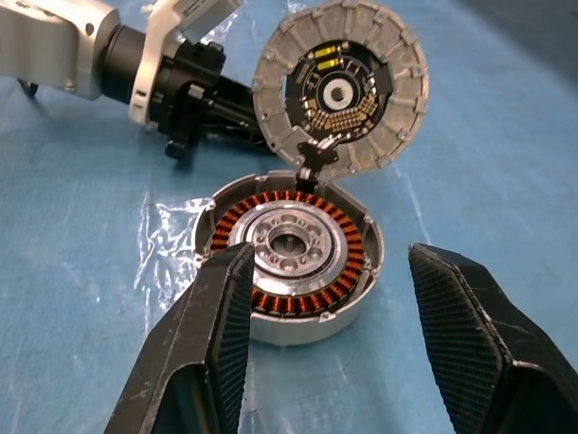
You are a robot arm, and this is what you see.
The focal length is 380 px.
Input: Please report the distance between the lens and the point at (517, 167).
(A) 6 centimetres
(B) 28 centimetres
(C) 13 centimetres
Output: (B)
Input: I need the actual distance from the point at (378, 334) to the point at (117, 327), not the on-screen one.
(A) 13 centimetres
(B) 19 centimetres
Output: (A)
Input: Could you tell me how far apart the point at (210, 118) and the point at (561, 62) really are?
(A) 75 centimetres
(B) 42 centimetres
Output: (B)
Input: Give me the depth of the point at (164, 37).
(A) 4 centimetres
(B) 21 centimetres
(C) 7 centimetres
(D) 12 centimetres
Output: (B)
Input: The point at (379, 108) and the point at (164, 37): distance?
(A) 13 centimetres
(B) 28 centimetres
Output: (A)
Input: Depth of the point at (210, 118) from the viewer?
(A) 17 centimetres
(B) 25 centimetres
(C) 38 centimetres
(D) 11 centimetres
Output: (B)
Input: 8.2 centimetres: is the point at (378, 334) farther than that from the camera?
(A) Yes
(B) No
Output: (A)
